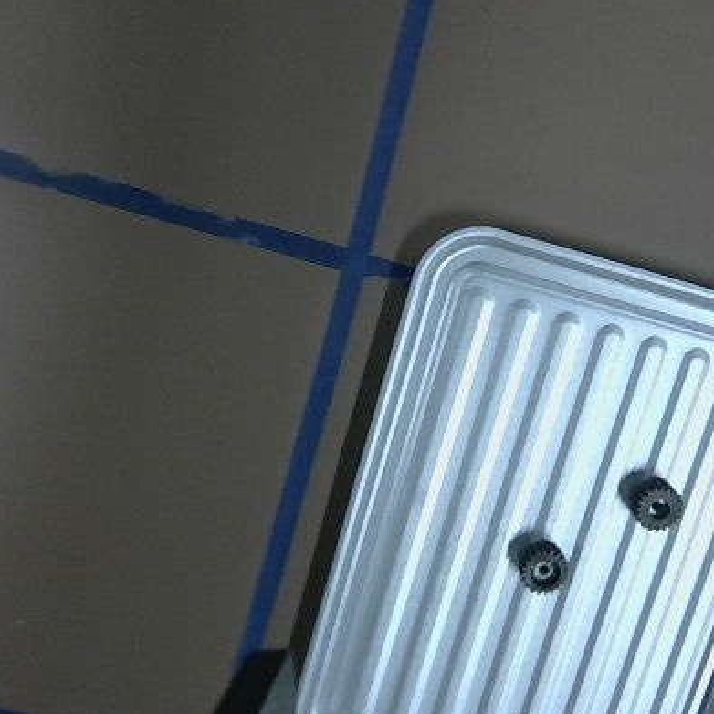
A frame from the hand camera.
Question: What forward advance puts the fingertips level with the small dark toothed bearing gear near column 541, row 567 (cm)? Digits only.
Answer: 21.6

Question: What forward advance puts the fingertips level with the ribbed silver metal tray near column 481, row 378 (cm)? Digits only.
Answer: 21.2

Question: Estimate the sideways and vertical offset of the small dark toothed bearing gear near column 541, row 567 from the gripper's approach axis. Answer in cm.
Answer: right by 1.3; down by 5.9

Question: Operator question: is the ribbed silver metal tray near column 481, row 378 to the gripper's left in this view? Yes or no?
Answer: yes

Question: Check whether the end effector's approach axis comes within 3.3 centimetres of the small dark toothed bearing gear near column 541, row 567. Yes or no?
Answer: no

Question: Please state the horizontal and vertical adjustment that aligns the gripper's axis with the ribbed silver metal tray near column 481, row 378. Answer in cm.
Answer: left by 1.4; up by 2.6

